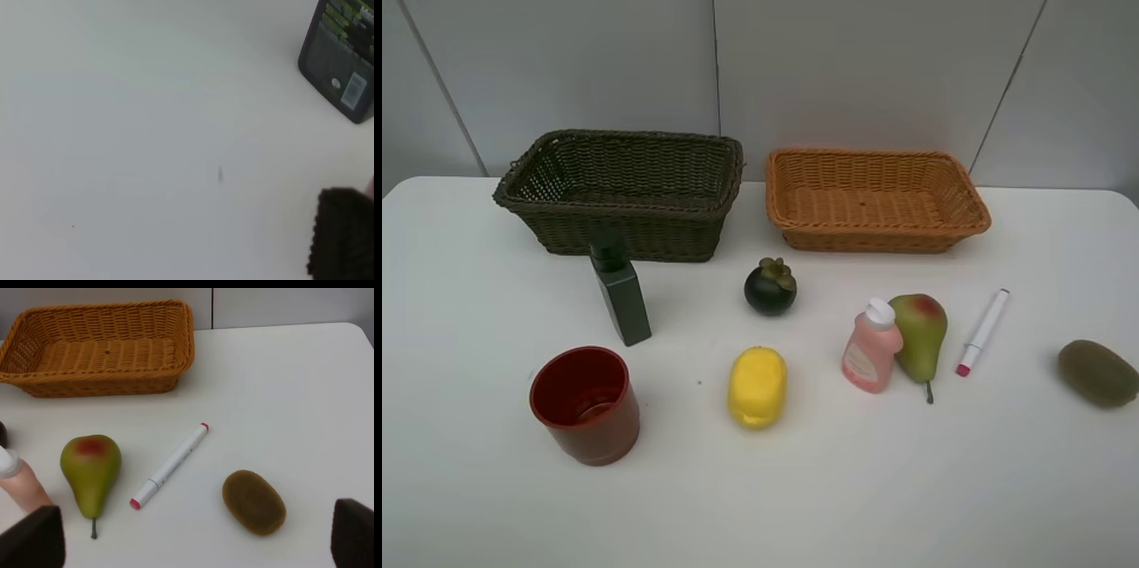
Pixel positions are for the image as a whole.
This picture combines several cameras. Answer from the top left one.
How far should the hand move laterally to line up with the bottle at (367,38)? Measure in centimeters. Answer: The left-right offset of the bottle at (367,38) with respect to the end effector is 16.5 cm right.
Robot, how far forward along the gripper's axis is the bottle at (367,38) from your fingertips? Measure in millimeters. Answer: Projected onto the approach axis, the distance from the fingertips to the bottle at (367,38) comes to 277 mm.
